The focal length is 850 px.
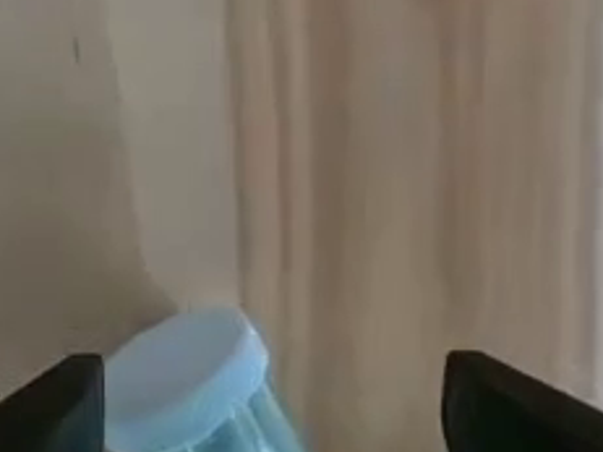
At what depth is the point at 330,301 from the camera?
0.439ft

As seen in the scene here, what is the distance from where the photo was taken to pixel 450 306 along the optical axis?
13.9 centimetres

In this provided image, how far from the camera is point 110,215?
0.123 meters

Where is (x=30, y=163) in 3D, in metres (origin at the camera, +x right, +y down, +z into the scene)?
(-0.039, -0.009, 0.119)

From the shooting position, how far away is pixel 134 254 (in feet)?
0.410

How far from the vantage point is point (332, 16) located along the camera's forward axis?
0.407 feet

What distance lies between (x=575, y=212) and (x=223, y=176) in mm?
57

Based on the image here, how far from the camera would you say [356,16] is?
0.125 m

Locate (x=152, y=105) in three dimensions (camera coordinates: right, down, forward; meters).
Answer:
(-0.022, -0.017, 0.121)

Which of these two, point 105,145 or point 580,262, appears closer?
point 105,145

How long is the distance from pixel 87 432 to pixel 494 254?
0.243 feet

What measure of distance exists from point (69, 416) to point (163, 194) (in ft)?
0.156

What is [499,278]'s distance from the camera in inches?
5.50

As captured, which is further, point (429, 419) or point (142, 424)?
point (429, 419)

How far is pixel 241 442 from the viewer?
12.5 centimetres

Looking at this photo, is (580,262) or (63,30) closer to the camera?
(63,30)

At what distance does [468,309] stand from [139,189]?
0.056 meters

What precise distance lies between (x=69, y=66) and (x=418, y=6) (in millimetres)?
51

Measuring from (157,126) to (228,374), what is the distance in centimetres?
3.7

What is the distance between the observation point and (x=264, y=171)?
0.416ft

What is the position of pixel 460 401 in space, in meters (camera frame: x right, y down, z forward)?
(0.018, 0.020, 0.101)
